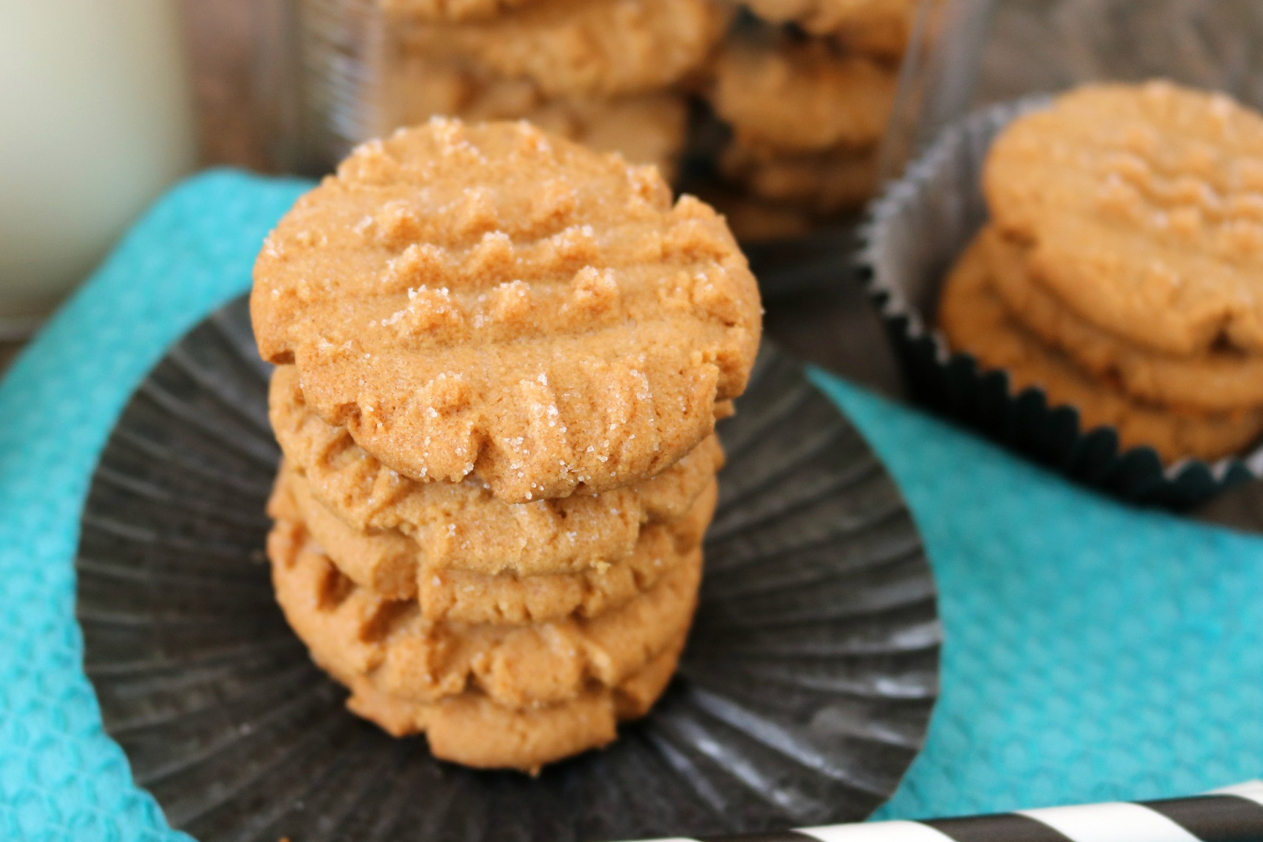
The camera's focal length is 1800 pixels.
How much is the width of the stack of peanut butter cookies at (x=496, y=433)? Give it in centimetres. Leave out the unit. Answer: 4.9
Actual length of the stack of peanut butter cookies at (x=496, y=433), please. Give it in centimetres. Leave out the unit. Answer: 7.1
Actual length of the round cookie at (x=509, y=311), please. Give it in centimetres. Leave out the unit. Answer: 5.5
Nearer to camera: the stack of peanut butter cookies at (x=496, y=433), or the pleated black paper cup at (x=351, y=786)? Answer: stack of peanut butter cookies
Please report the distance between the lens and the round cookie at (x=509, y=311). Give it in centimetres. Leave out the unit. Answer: 19.3
